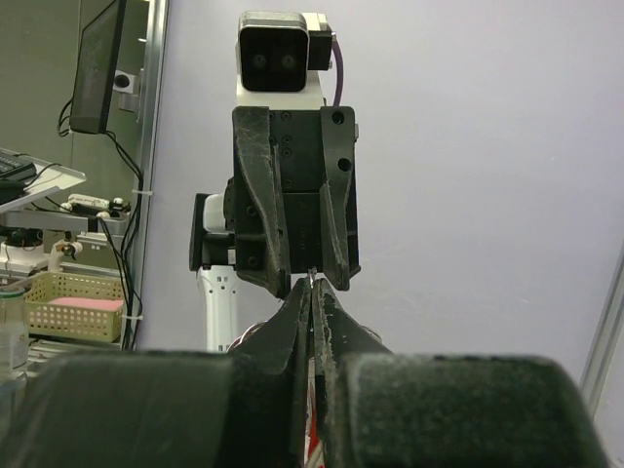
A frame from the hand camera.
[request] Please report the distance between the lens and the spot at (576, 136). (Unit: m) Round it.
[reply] About 0.77 meters.
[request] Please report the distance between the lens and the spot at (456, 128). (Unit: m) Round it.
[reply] About 0.76 meters.
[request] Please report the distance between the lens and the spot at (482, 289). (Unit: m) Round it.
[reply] About 0.82 meters.
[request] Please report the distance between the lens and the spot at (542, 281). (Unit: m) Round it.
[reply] About 0.82 meters.
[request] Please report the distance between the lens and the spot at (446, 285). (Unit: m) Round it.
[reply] About 0.82 meters.
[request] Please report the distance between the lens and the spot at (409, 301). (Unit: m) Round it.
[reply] About 0.82 meters.
